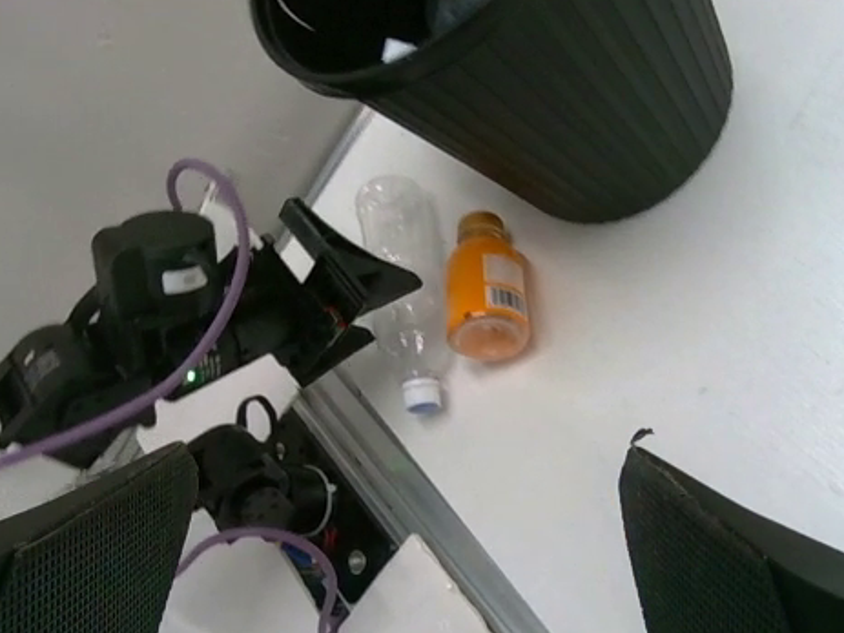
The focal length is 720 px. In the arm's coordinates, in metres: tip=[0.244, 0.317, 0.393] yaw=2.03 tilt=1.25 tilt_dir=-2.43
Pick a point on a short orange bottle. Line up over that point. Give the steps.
Short orange bottle: at (491, 329)
Where the gripper would land: (787, 542)
Offset right in the picture ≈ -0.175 m
Offset up in the picture ≈ 0.159 m
Picture right, in the arm's axes = (cos(yaw), sin(yaw)) = (cos(2.03), sin(2.03)) = (-0.443, 0.896)
Picture up, in the arm's axes = (-sin(yaw), cos(yaw)) = (-0.896, -0.443)
Move = offset right · picture right + offset up · picture up = -0.175 · (-0.443, 0.896) + 0.159 · (-0.896, -0.443) = (-0.065, -0.227) m
New position = tip + move = (0.244, 0.317) + (-0.065, -0.227) = (0.179, 0.090) m
Distance to move = √((-0.065)² + (-0.227)²) = 0.236 m
Already lined up (within 0.02 m)? 0.236 ≥ 0.02, so no
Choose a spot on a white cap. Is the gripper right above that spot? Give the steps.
White cap: at (422, 393)
Where the gripper would land: (787, 542)
Offset right in the picture ≈ -0.250 m
Offset up in the picture ≈ 0.124 m
Picture right, in the arm's axes = (cos(yaw), sin(yaw)) = (cos(2.03), sin(2.03)) = (-0.443, 0.896)
Picture up, in the arm's axes = (-sin(yaw), cos(yaw)) = (-0.896, -0.443)
Move = offset right · picture right + offset up · picture up = -0.250 · (-0.443, 0.896) + 0.124 · (-0.896, -0.443) = (0.000, -0.279) m
New position = tip + move = (0.244, 0.317) + (0.000, -0.279) = (0.244, 0.038) m
Distance to move = √(0.000² + (-0.279)²) = 0.279 m
Lined up (within 0.02 m)? 0.279 ≥ 0.02, so no
